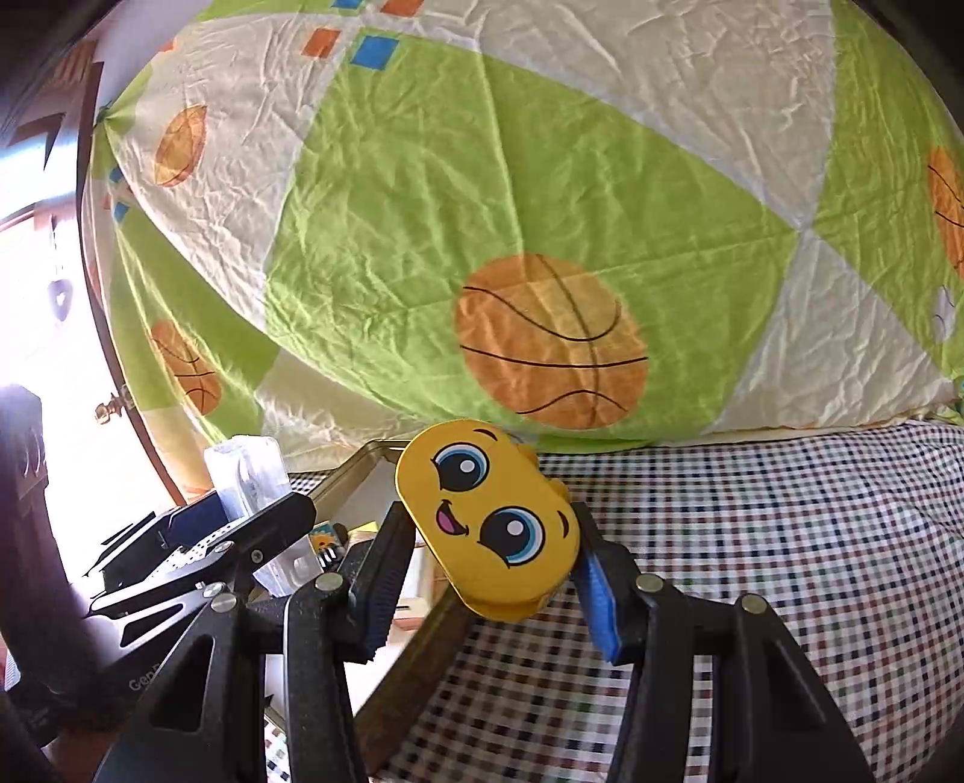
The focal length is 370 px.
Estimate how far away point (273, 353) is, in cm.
40.7
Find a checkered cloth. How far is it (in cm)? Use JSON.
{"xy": [771, 526], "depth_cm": 21.5}
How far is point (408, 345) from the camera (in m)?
0.319
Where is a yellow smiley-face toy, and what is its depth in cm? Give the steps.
Position in the image: (500, 526)
Opposite edges: (432, 551), (548, 479)
Apparent size = √((548 − 432)² + (551 − 479)²) = 137 px
Real size ≈ 3.7 cm
Depth = focal length × real size / apparent size = 370 × 3.7 / 137 = 10.0 cm
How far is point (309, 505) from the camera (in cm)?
14.0
